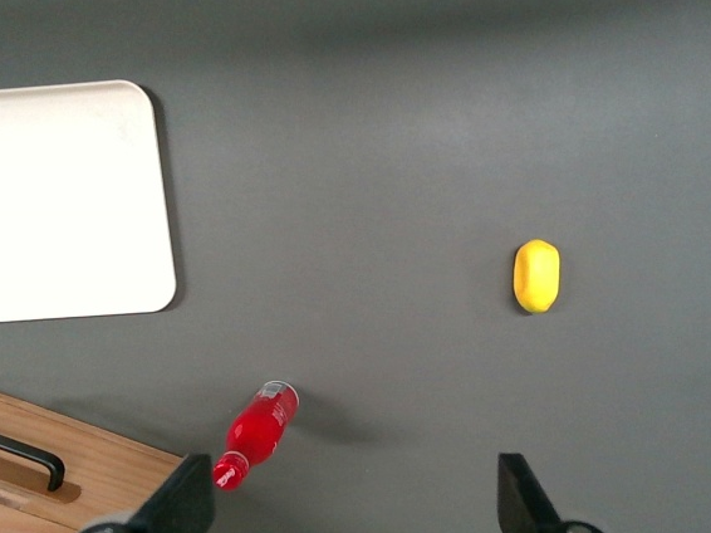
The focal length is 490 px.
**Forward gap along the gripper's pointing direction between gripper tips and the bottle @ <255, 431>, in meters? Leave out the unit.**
0.32

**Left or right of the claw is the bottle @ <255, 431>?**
left

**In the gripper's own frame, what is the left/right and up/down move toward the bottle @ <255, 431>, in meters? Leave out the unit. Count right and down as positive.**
[-0.12, 0.13]

